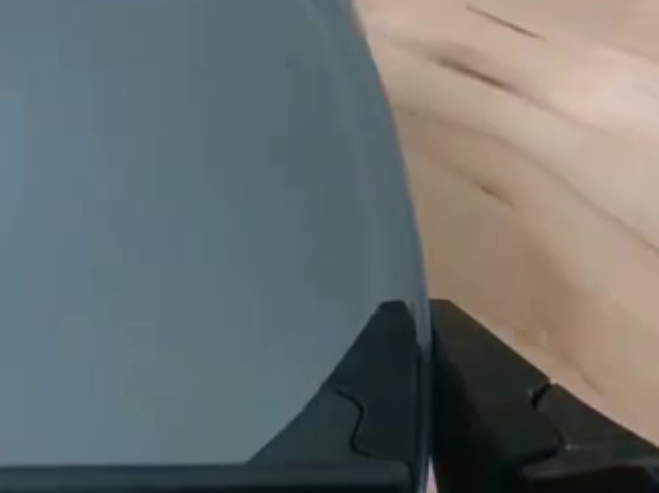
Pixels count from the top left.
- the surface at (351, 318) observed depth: 4.9 in
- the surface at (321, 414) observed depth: 2.7 in
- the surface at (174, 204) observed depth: 5.3 in
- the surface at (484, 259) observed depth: 9.5 in
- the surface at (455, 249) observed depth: 9.6 in
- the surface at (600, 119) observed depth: 8.8 in
